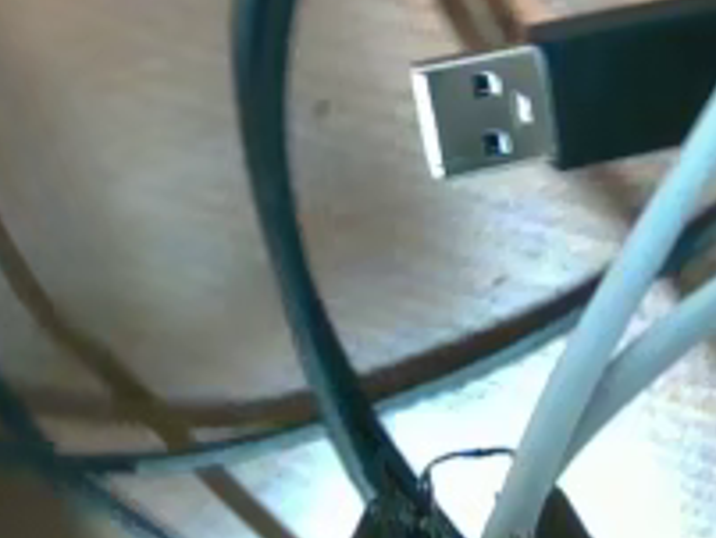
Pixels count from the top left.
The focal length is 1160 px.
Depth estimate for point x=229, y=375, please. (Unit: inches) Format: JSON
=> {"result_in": 8.7}
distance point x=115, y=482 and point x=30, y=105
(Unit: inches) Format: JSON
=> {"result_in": 2.9}
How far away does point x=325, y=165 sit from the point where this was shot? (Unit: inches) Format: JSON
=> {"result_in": 8.2}
